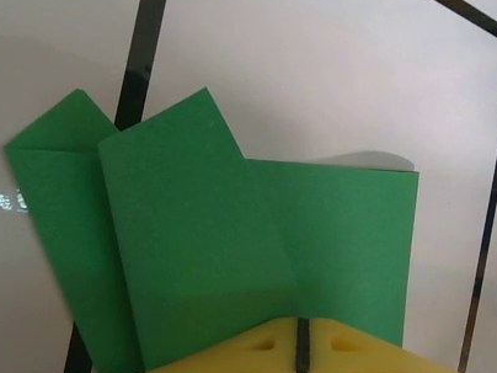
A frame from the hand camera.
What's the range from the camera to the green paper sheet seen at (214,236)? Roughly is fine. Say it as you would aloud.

eighty millimetres

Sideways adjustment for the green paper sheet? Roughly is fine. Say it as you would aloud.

fifteen millimetres left

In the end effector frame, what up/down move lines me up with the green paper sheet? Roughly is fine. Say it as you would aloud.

twenty-six millimetres up

